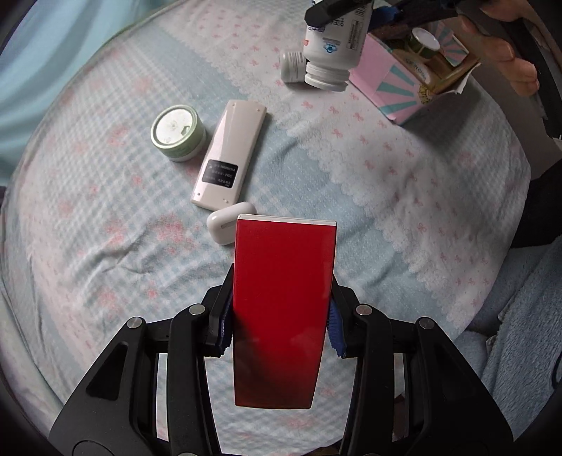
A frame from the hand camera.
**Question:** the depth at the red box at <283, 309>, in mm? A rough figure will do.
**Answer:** 85 millimeters

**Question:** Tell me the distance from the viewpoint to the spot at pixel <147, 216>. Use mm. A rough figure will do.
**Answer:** 253 millimeters

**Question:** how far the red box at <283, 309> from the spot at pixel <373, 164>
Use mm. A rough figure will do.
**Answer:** 255 millimeters

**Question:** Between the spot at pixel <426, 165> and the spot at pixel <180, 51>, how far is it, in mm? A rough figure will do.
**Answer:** 482 millimeters

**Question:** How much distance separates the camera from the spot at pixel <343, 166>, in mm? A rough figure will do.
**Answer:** 277 millimeters

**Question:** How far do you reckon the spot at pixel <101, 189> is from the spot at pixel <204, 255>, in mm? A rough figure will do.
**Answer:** 211 millimeters

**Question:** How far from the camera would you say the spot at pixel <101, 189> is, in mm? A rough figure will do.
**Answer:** 253 millimeters

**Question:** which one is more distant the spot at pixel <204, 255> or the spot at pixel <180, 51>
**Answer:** the spot at pixel <180, 51>

